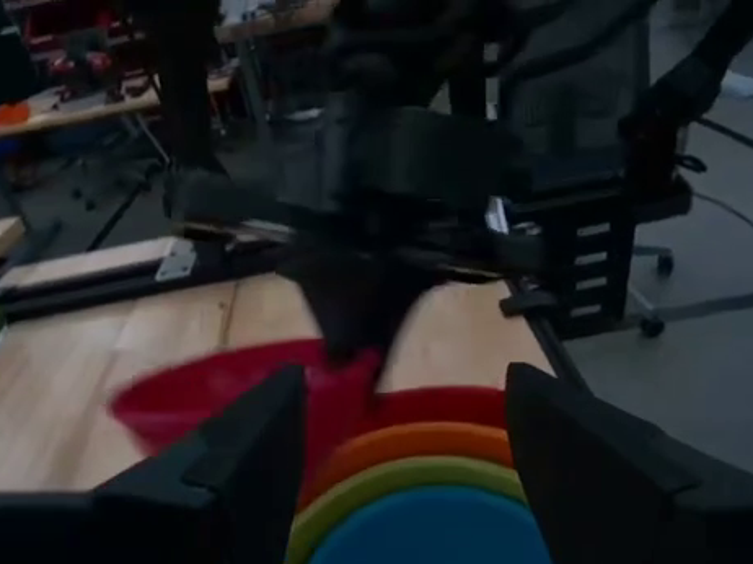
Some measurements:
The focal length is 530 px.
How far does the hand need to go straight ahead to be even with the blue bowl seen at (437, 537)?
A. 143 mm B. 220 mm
A
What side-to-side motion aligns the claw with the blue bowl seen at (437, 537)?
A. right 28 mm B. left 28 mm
A
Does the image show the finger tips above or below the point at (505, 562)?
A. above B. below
A
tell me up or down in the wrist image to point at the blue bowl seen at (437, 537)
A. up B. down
B
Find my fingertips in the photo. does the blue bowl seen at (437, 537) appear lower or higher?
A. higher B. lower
B
